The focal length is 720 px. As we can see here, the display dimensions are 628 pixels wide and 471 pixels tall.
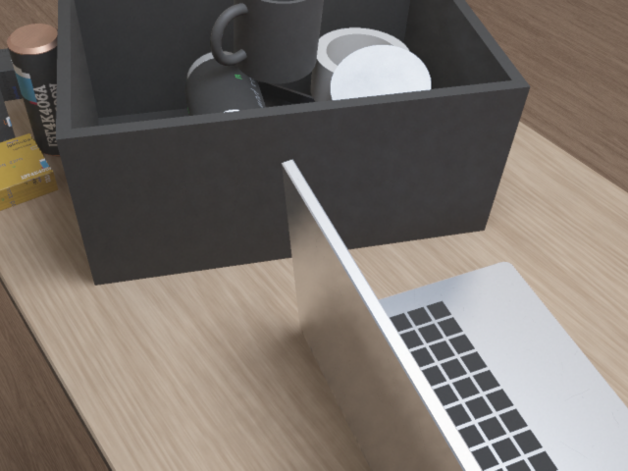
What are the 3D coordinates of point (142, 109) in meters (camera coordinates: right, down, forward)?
(-0.197, -0.145, 0.821)

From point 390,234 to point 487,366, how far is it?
16.1 cm

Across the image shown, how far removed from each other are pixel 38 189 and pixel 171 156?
22.8cm

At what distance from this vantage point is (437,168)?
25.38 inches

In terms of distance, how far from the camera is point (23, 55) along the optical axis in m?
0.675

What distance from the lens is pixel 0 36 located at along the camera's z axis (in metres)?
2.026

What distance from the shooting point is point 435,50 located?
0.755m

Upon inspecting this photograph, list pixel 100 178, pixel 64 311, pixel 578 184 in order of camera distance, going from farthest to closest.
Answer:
pixel 578 184 > pixel 64 311 > pixel 100 178

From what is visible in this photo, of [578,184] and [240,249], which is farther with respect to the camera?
[578,184]

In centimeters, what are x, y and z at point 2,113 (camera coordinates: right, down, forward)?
(-32.5, -12.8, 73.7)

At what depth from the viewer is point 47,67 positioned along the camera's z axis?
69.0 cm

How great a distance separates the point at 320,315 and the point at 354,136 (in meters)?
0.158

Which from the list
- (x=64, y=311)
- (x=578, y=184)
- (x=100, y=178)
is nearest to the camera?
(x=100, y=178)

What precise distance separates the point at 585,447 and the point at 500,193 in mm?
292

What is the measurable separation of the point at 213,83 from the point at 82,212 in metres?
0.175

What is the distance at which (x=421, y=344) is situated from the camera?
0.609m

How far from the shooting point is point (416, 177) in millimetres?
647

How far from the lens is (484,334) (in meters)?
0.621

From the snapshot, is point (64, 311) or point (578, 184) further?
point (578, 184)

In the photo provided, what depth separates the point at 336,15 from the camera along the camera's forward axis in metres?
0.794

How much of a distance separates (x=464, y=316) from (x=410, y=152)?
0.491 ft

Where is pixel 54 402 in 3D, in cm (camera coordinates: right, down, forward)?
(-45.2, 29.2, 123.4)
